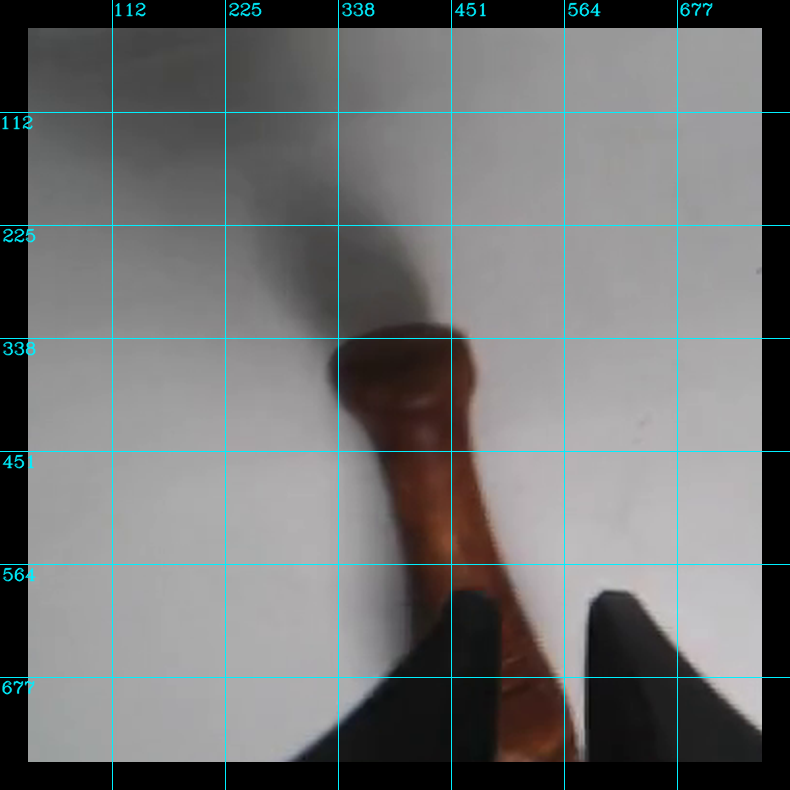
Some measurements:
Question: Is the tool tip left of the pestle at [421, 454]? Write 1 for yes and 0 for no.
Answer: 0

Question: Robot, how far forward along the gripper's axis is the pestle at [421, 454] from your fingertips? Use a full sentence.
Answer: Along the tool axis, the pestle at [421, 454] sits beyond the tool tip by 4.5 centimeters.

